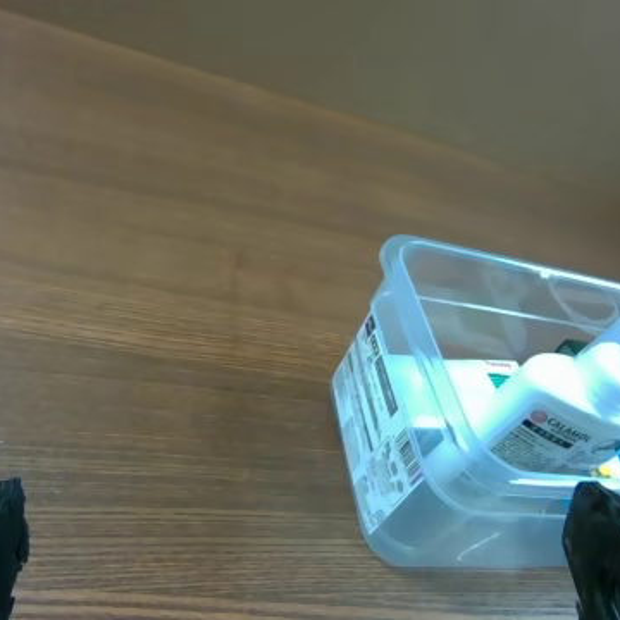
end effector aim correction toward the container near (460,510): 6.1 cm to the right and 9.0 cm down
approach-axis distance from fingertips to the bottle: 11.4 cm
the bottle L-R distance from jaws: 10.8 cm to the right
